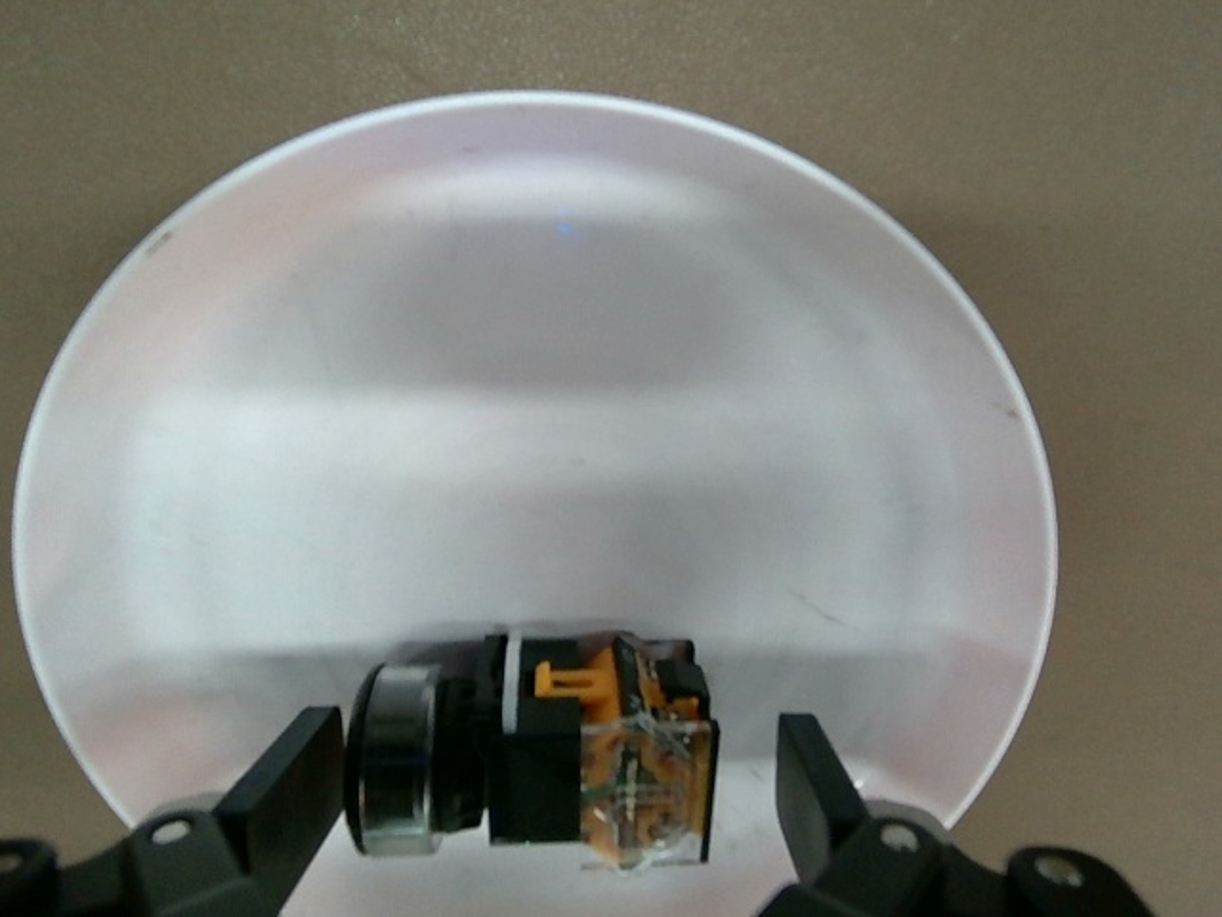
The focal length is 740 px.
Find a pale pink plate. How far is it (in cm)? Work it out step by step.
Pixel: (537, 383)
Endpoints: (16, 504), (1053, 504)
Size in pixels = 1053 - 16 = 1037 px
Real size ≈ 17.2 cm
Depth = focal length * real size / size in pixels = 740 * 17.2 / 1037 = 12.3 cm
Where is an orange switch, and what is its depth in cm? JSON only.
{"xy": [537, 755], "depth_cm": 13.1}
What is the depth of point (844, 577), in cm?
15.1
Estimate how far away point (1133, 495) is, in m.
0.148
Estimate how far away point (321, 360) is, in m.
0.132
